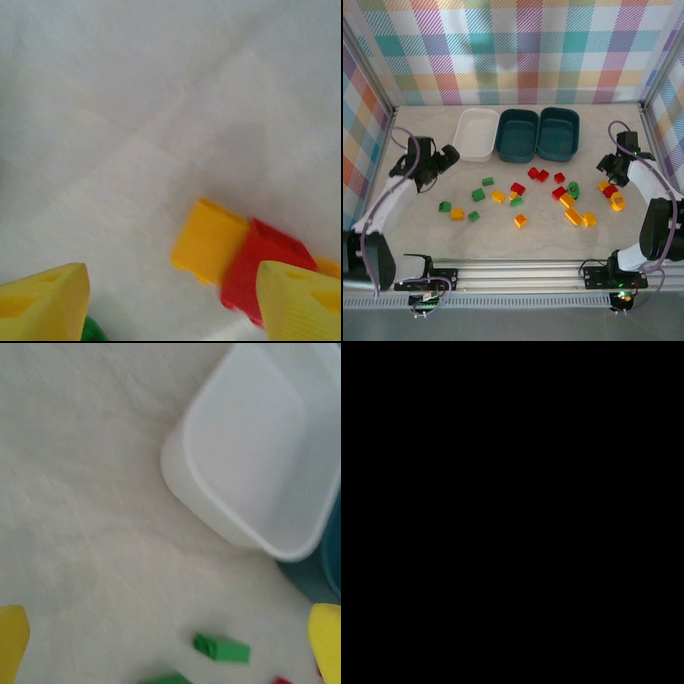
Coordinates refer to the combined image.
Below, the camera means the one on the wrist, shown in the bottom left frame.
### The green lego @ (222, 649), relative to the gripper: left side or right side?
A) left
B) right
B

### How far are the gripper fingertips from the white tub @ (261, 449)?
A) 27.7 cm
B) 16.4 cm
A

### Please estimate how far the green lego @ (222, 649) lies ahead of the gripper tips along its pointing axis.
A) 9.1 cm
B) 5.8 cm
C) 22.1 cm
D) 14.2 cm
A

